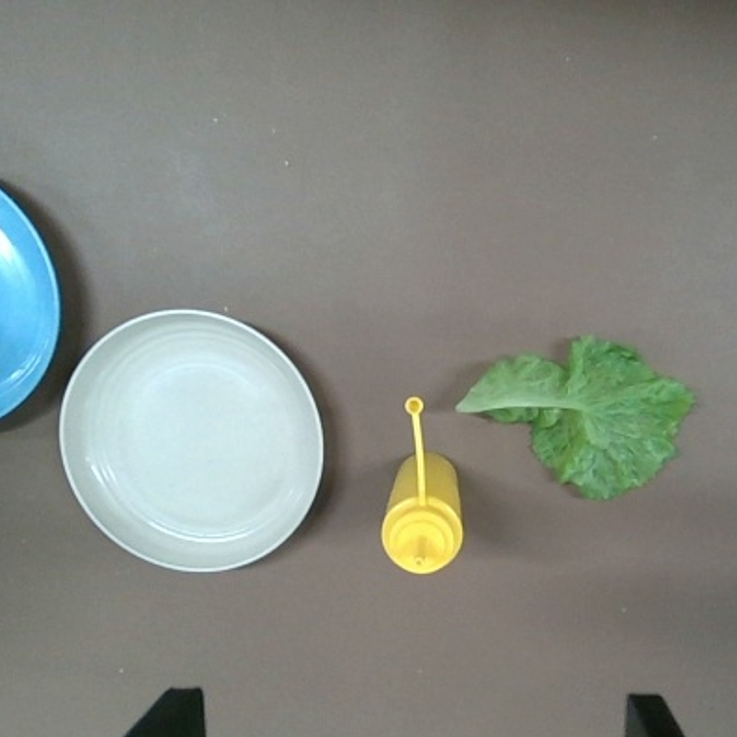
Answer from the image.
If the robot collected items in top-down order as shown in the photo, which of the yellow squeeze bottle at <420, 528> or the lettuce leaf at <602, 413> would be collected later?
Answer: the yellow squeeze bottle
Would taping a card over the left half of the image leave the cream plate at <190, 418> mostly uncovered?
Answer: no
